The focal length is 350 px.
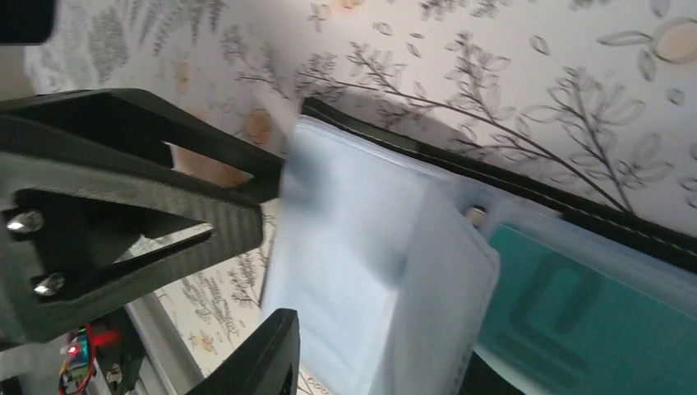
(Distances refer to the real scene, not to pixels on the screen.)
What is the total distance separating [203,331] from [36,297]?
0.124 metres

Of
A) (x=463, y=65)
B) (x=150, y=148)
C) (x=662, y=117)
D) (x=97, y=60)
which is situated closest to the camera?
(x=662, y=117)

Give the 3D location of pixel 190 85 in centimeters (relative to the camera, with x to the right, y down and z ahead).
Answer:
(-8.9, -6.4, 19.6)

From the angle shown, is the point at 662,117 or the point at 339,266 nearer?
the point at 662,117

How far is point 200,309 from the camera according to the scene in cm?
21.3

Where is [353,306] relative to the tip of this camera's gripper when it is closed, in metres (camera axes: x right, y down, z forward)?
(-0.001, 0.005, 0.033)

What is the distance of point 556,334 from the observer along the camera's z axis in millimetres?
88

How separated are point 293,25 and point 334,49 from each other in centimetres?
2.6

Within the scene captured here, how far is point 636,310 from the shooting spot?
3.13 inches

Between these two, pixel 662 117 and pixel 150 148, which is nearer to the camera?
pixel 662 117

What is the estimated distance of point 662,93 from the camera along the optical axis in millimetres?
79

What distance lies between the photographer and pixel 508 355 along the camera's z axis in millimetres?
94

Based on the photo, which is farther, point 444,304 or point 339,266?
point 339,266

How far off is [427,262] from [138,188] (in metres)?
0.086

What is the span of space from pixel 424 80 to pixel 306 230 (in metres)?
0.070

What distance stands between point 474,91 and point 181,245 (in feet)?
0.334

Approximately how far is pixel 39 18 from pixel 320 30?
0.315 feet

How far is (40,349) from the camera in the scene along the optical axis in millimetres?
481

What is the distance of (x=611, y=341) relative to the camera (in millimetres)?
82

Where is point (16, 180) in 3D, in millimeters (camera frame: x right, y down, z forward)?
(-84, -5, 88)

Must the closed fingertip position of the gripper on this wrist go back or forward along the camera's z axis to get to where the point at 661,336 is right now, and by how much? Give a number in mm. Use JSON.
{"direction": "back", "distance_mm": 18}

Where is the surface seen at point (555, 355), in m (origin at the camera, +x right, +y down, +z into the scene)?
(0.052, 0.039, 0.088)

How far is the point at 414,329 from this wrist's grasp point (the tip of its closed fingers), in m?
0.019

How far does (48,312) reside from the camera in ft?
0.342

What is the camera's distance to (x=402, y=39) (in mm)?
116

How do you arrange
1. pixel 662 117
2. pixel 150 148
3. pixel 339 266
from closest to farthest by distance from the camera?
pixel 662 117 → pixel 339 266 → pixel 150 148

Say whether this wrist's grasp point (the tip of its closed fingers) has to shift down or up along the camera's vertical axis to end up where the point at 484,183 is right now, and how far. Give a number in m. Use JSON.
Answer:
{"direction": "up", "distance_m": 0.039}
